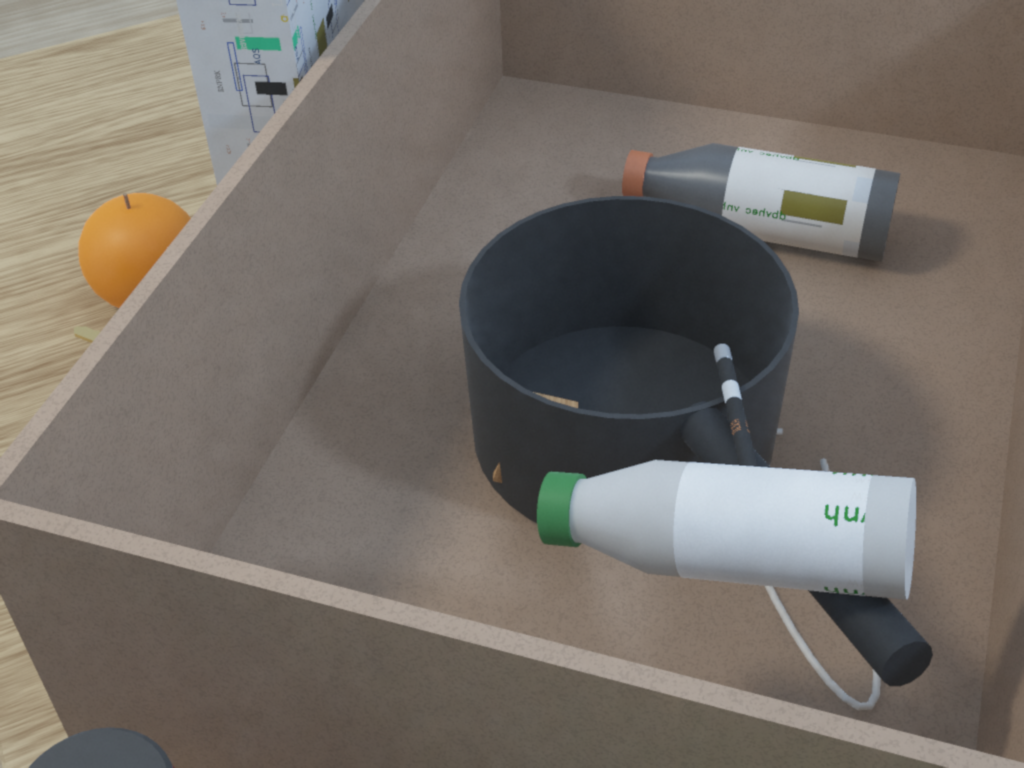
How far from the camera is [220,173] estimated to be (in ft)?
2.603

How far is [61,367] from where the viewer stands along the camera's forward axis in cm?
82.1

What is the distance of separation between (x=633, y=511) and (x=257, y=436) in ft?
0.905

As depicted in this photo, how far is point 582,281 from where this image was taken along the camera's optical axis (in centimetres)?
79.0

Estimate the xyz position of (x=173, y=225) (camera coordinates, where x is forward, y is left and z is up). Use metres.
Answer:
(0.821, 0.201, 0.094)

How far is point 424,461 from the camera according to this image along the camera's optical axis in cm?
75.4

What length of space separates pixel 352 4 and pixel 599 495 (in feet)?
1.435

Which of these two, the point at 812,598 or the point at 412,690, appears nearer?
the point at 412,690

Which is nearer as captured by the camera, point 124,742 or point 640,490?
point 124,742

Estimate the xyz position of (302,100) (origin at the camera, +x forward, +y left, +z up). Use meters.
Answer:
(0.709, 0.107, 0.145)

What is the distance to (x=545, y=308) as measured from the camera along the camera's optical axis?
0.792 metres

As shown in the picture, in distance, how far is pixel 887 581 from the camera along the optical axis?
50.6 cm

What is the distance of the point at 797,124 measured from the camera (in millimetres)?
973

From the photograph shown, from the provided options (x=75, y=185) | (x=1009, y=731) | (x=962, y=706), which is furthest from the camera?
(x=75, y=185)

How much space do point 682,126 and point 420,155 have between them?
200mm

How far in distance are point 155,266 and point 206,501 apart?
0.451 ft

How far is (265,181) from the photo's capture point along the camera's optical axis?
68.8 centimetres
